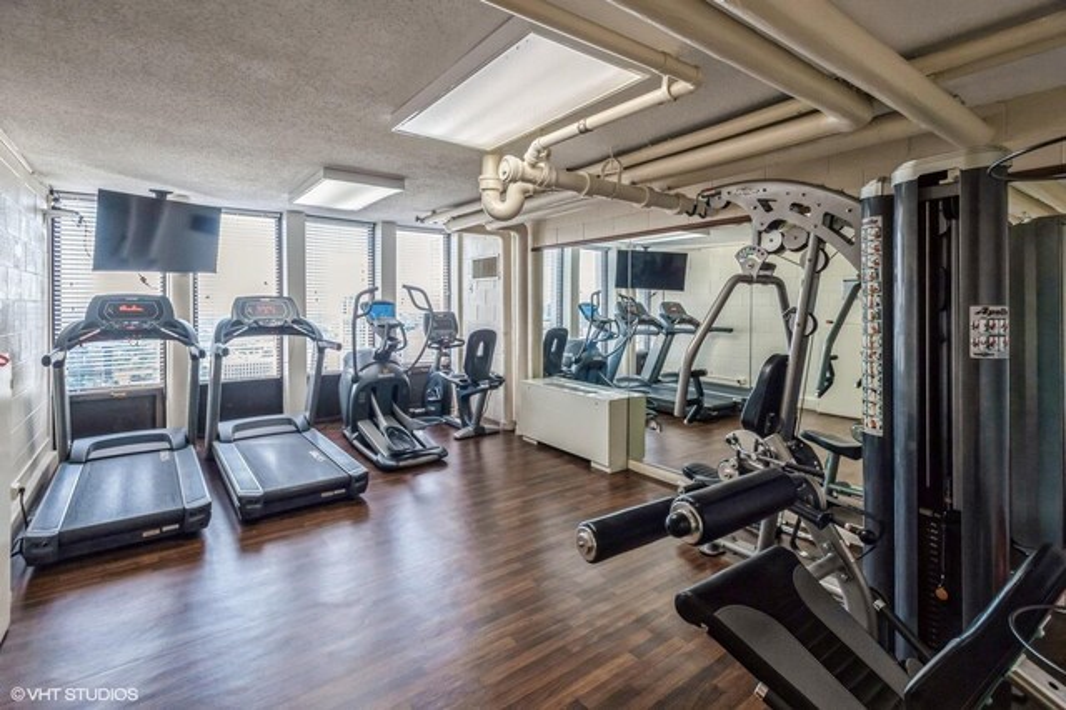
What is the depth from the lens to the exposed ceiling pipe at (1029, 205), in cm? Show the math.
Edge pixels: (1009, 185), (1055, 214)
Actual size parallel to the image plane ≈ 33.2 cm
Size in the image = √((1055 − 1009)² + (214 − 185)²) = 54 px
Focal length ≈ 540 px
Depth = focal length × actual size / size in the image = 540 × 33.2 / 54 = 332.0 cm
